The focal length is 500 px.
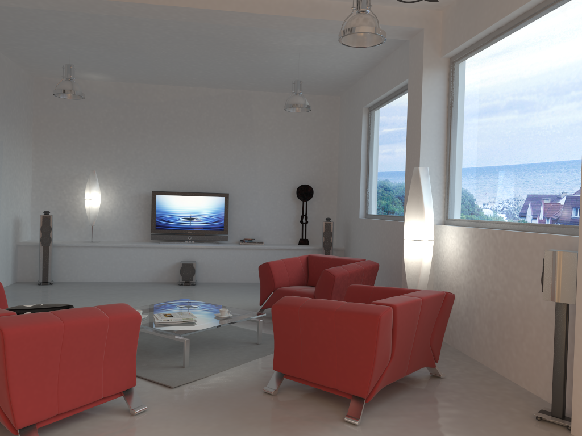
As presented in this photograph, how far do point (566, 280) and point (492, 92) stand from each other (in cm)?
216

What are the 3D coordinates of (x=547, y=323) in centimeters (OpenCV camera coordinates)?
(185, 76, 363)

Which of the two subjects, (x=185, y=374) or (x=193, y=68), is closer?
(x=185, y=374)

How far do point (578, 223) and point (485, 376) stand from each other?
57.5 inches

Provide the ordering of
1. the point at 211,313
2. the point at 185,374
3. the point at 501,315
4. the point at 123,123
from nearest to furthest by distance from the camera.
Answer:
the point at 185,374, the point at 501,315, the point at 211,313, the point at 123,123

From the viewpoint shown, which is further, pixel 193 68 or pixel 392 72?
pixel 193 68

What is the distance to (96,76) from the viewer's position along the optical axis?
863cm

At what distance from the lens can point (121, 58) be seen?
296 inches

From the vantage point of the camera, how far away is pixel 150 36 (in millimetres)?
6483

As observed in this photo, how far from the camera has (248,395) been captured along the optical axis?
3.58 metres

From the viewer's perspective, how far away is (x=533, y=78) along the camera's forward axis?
4.06 metres

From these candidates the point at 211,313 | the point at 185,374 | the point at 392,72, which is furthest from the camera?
the point at 392,72

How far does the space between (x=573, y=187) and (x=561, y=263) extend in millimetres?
712

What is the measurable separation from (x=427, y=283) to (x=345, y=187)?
4269 millimetres

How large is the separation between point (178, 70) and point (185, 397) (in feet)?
19.5

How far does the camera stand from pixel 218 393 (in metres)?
3.61

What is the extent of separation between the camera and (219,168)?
933 centimetres

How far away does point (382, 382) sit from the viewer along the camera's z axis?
333 cm

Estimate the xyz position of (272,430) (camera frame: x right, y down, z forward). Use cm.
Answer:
(-11, 128, 302)

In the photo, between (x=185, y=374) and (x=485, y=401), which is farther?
(x=185, y=374)

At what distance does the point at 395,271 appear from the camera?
6581 mm

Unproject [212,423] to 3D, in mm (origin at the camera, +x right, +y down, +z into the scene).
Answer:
(-480, 1266, 3096)

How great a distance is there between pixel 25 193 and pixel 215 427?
7.03 m
